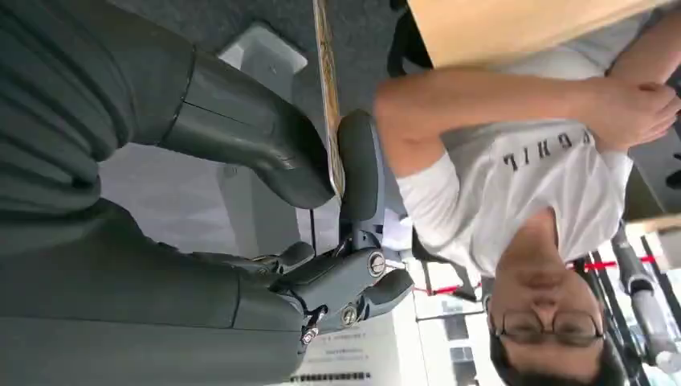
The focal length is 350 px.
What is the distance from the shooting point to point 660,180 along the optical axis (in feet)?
6.843

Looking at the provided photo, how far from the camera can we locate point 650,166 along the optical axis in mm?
2136

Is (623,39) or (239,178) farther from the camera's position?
(239,178)

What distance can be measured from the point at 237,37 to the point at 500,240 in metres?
1.205

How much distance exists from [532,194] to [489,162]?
0.117 meters

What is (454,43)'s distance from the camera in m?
0.461

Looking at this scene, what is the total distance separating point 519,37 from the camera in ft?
1.523

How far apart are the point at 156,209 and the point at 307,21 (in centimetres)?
227.1

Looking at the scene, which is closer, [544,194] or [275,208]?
[544,194]

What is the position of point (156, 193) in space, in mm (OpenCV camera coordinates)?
(-1402, -15, 2619)

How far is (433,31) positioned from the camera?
1.438 feet

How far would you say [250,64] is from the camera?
4.420 feet

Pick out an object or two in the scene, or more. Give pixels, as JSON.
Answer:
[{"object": "card", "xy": [328, 96]}]

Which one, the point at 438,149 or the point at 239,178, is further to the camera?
the point at 239,178

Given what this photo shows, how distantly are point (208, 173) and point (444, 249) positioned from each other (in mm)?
2060

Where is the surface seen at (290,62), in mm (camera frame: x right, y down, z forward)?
(-214, -559, 1457)

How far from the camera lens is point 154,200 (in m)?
2.742

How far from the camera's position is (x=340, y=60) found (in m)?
1.529
